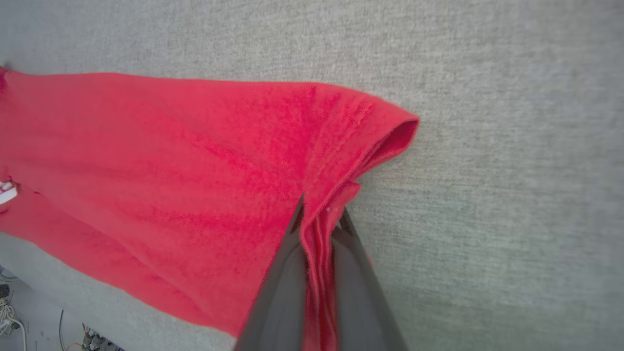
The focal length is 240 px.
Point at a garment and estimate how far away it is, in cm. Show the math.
Location: (163, 167)
Edge pixels: (168, 313), (212, 80)
Apparent span = sqrt((212 - 168)**2 + (313 - 80)**2) = 237 px
Real span ~ 13.6 cm
Distance = focal length * real span / apparent span = 240 * 13.6 / 237 = 13.8 cm
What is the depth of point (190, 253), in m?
0.128
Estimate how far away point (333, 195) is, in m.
0.088
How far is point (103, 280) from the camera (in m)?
0.158
